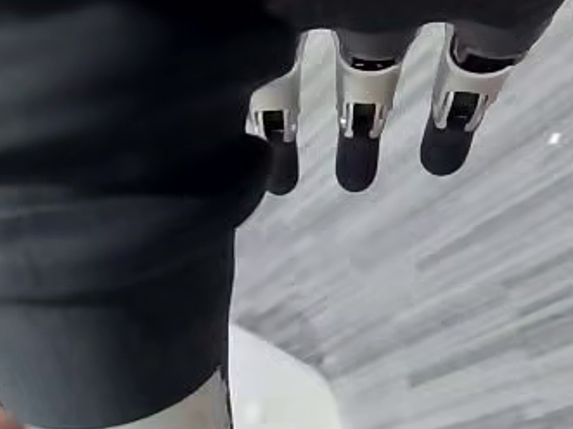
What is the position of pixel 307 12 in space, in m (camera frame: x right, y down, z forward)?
(0.002, -0.021, 0.059)

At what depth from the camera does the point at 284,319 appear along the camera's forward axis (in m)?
1.219

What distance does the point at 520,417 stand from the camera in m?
0.696

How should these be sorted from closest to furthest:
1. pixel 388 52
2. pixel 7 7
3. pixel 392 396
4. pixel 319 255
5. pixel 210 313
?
1. pixel 7 7
2. pixel 210 313
3. pixel 388 52
4. pixel 392 396
5. pixel 319 255

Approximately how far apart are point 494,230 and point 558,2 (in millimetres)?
806

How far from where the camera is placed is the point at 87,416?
0.195ft

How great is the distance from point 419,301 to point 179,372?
2.915 feet

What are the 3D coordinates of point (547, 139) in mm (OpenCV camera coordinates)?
(394, -112, 818)

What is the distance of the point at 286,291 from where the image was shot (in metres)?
1.250

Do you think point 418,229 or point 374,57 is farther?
point 418,229

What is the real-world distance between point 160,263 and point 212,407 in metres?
0.026

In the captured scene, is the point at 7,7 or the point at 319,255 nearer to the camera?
the point at 7,7

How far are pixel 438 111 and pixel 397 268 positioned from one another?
0.840 metres

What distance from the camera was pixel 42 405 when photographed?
2.32 inches

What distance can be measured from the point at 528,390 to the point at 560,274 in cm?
16.6

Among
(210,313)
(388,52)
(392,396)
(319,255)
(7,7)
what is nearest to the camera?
(7,7)

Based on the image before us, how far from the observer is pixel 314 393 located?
0.924 meters

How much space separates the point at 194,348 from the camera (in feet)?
0.202

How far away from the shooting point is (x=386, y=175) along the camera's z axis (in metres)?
1.091

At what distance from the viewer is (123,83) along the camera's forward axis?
46mm

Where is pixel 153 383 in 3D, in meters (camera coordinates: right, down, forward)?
(-0.016, 0.020, 0.060)

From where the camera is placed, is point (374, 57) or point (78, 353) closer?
point (78, 353)
